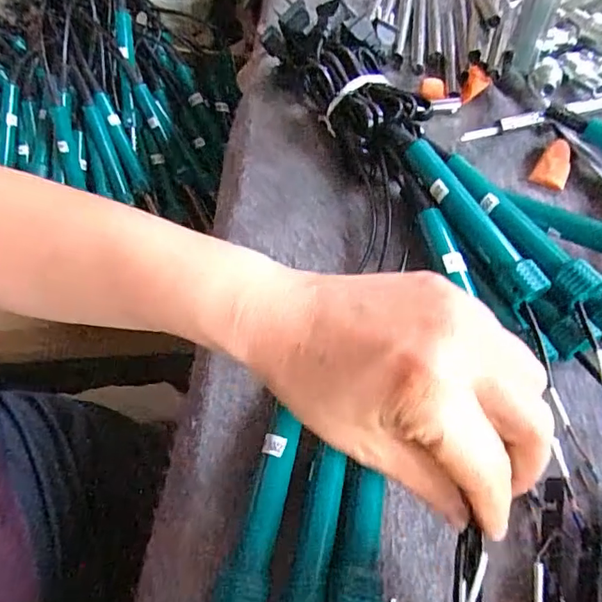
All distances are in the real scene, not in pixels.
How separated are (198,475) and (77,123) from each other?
1.546ft

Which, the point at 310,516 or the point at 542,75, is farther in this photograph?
the point at 542,75

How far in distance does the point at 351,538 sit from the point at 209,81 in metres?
0.584

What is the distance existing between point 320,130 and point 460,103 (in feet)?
0.367

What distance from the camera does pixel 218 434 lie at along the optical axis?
288 mm

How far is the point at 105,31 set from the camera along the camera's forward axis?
0.574 m

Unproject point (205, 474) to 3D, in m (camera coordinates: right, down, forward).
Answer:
(-0.052, 0.096, 0.280)

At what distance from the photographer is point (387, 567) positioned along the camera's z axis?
24.9 cm

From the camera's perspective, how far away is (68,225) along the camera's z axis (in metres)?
0.247

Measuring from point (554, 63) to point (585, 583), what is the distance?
1.202ft

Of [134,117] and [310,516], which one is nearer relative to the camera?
[310,516]

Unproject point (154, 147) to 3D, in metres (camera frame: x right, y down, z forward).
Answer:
(-0.171, -0.180, 0.596)

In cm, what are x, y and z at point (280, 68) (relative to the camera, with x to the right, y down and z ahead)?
(-1.7, -19.4, 42.5)

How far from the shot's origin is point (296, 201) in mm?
367

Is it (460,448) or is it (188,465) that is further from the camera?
(188,465)

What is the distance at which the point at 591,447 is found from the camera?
10.74 inches

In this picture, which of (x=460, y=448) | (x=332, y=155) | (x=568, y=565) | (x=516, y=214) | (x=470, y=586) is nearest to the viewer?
(x=460, y=448)

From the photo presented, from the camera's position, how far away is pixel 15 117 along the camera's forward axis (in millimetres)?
599

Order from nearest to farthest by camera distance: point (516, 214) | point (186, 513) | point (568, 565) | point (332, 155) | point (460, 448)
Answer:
point (460, 448), point (568, 565), point (186, 513), point (516, 214), point (332, 155)

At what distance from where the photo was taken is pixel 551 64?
1.325 ft

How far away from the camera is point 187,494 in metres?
0.277

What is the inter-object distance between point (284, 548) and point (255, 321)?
0.382ft

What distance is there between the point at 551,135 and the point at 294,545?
334mm
